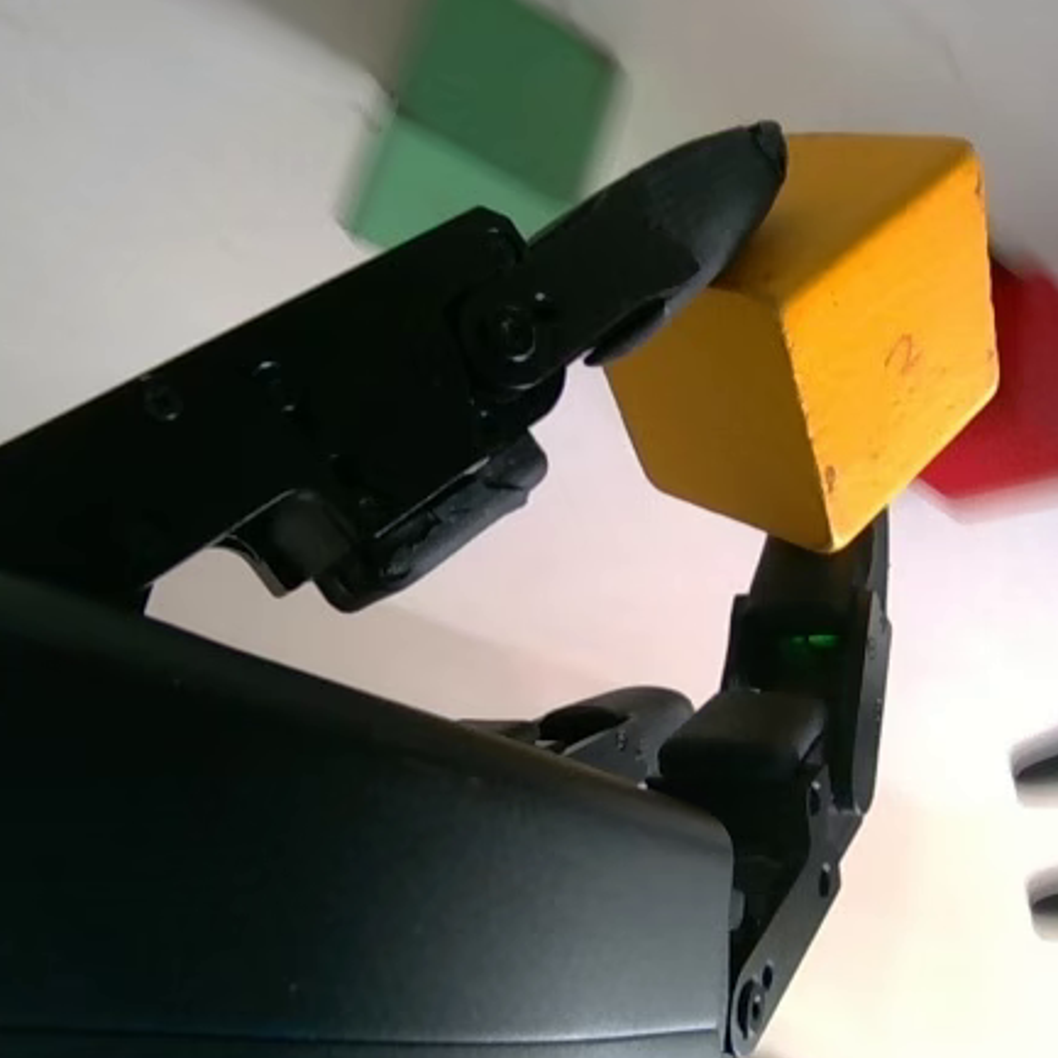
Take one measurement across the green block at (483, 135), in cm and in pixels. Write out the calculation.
True size: about 4.5 cm
Opposite edges: (386, 96), (587, 178)
Apparent size = sqrt((587 - 386)^2 + (178 - 96)^2) = 217 px
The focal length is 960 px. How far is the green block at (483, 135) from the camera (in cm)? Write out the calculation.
Depth = focal length * true size / apparent size = 960 * 4.5 / 217 = 19.9 cm
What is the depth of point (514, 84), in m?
0.21
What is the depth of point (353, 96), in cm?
25.4
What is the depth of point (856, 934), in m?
1.05
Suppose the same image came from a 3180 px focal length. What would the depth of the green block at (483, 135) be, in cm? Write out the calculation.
Depth = focal length * true size / apparent size = 3180 * 4.5 / 217 = 65.9 cm
